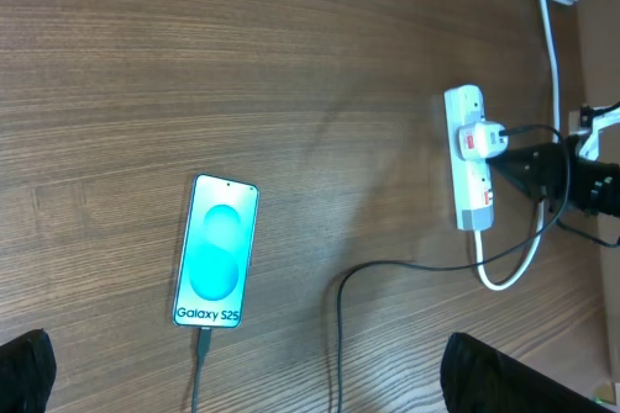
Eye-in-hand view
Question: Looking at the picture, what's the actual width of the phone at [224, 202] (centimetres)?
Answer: 6.8 cm, roughly.

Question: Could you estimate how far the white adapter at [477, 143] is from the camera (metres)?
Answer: I'd say 0.520 m.

